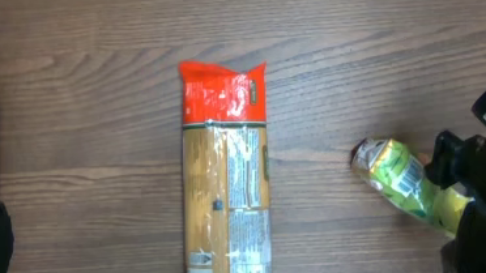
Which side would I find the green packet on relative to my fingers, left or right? right
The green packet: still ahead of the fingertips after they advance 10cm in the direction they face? Yes
